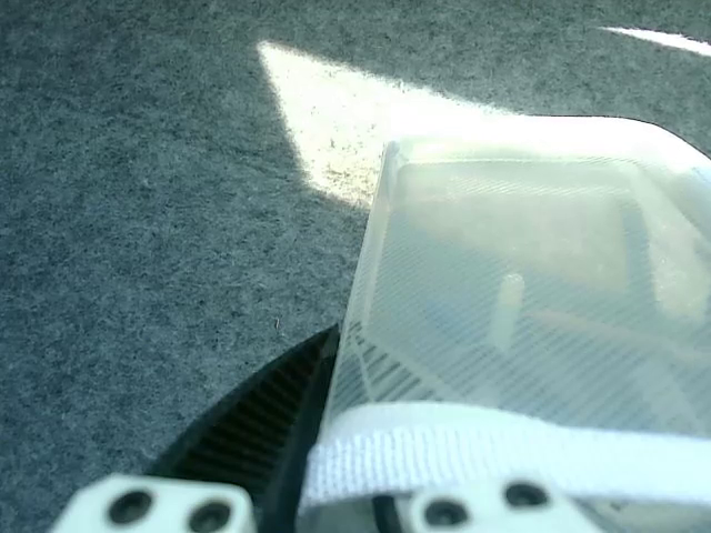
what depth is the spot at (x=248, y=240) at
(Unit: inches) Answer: approximately 10.1 inches
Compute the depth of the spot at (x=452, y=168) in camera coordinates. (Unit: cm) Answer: approximately 24.6 centimeters
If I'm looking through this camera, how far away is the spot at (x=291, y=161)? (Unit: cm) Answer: approximately 26.5 centimeters
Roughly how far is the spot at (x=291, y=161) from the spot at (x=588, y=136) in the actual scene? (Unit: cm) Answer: approximately 15.0 centimeters
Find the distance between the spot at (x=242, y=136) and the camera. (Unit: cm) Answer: approximately 26.9 centimeters
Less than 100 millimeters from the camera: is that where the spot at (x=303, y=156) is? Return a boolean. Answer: false
